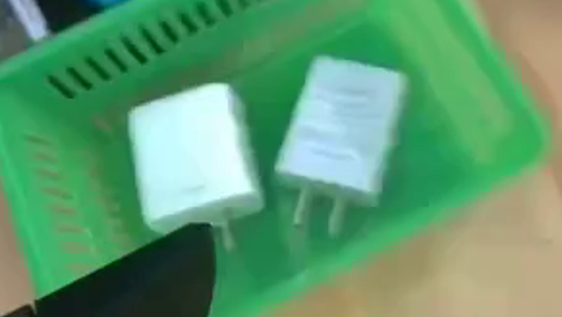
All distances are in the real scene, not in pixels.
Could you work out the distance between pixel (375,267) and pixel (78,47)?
12.6 centimetres
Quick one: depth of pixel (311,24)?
25.0 centimetres
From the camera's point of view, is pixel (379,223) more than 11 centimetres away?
Yep
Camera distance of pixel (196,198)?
21.9 centimetres
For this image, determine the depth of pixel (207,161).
22.2 centimetres
